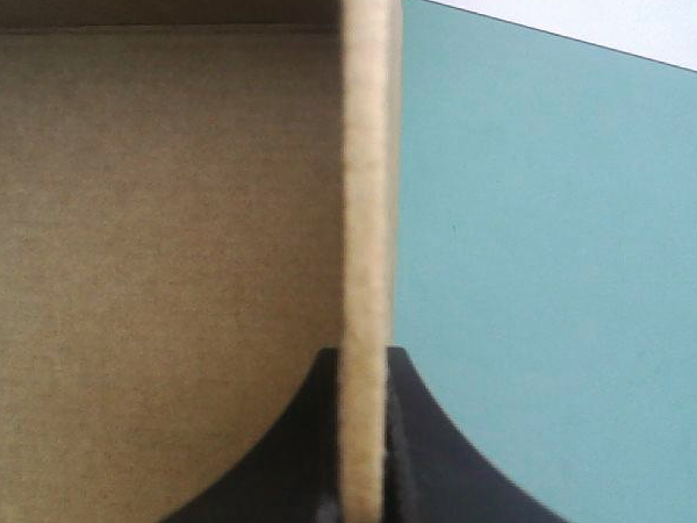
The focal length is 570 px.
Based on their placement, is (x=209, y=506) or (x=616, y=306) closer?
(x=209, y=506)

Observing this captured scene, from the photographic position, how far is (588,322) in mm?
435

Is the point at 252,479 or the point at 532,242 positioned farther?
the point at 532,242

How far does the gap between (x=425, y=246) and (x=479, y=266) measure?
4.4 centimetres

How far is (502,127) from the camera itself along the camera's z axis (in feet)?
1.603

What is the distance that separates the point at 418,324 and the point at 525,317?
0.081m

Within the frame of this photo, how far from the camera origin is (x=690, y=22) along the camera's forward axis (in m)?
0.518

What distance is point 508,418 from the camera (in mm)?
414

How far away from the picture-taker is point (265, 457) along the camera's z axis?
8.0 centimetres

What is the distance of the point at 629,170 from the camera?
474 millimetres

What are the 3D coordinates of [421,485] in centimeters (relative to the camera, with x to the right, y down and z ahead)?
(0.9, 2.8, 7.3)

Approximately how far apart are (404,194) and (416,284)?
0.077m

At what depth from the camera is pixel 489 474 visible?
7.6 centimetres

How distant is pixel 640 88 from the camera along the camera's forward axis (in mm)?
498

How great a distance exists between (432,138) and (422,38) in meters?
0.104

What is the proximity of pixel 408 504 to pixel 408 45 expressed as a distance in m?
0.504

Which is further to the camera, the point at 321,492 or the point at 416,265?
the point at 416,265

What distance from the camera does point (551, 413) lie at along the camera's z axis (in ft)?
1.361

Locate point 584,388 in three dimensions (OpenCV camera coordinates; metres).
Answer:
(0.171, 0.092, 0.420)

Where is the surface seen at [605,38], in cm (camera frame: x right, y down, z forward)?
(23.3, -20.2, 51.5)

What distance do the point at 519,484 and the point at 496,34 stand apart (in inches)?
14.96
